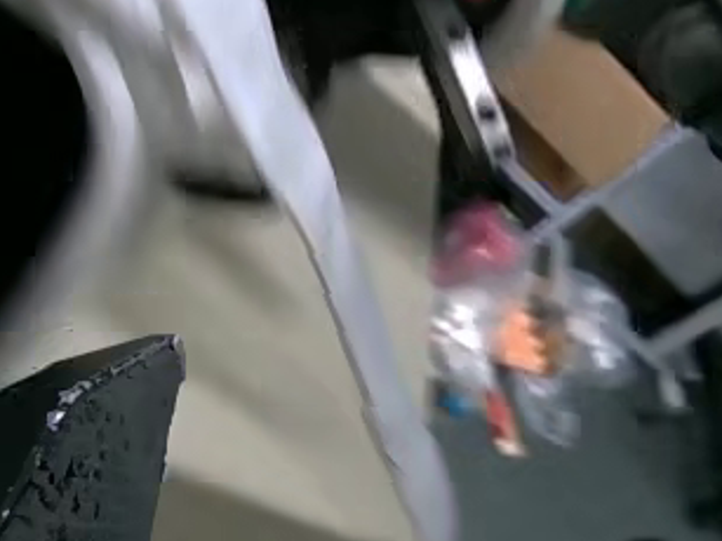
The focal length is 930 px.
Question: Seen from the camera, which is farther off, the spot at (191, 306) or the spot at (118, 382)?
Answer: The spot at (191, 306)

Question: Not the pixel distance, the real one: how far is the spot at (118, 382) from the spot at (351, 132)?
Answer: 0.225 m

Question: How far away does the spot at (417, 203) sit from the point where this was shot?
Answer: 0.310 m

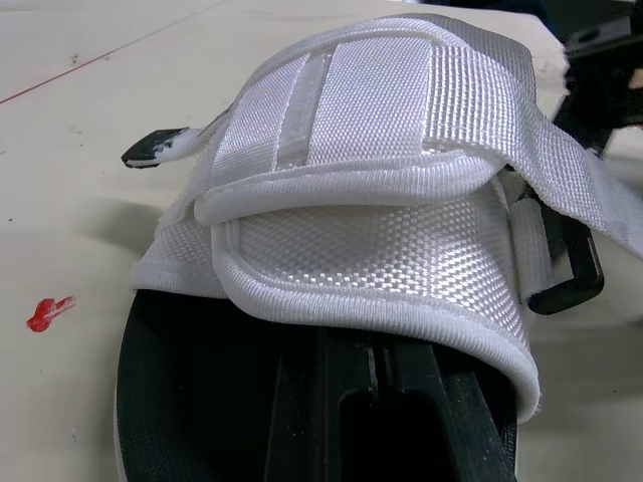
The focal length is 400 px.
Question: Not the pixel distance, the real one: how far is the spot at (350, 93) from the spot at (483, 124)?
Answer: 0.027 m

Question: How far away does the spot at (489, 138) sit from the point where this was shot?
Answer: 0.071 m

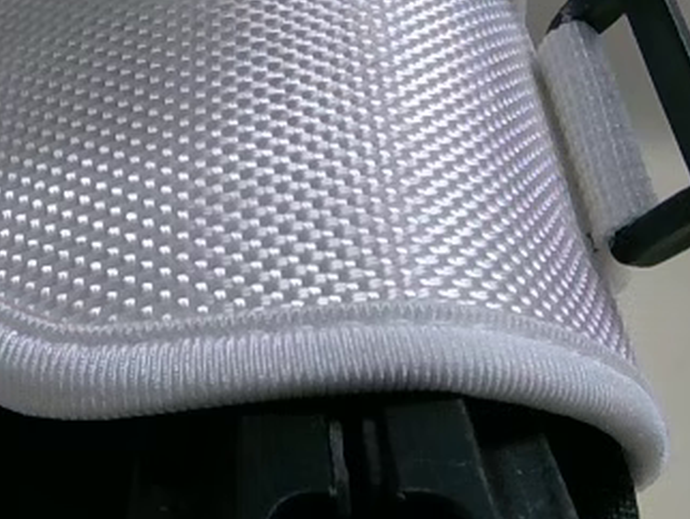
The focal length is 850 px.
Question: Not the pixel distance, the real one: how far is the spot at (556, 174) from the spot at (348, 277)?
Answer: 0.035 m

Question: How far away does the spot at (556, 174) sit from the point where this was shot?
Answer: 0.092 m

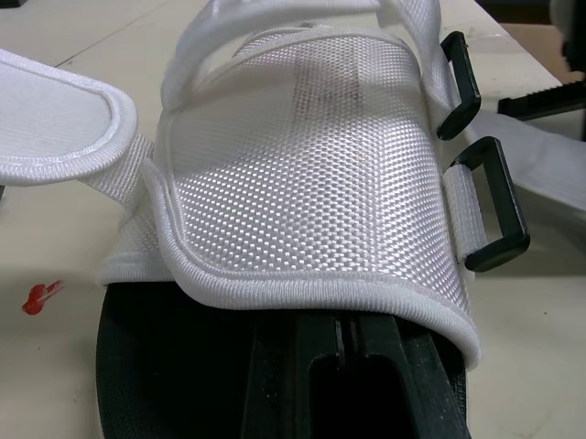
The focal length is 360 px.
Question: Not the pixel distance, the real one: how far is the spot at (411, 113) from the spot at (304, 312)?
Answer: 0.066 m

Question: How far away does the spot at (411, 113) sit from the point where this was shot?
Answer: 0.099 m

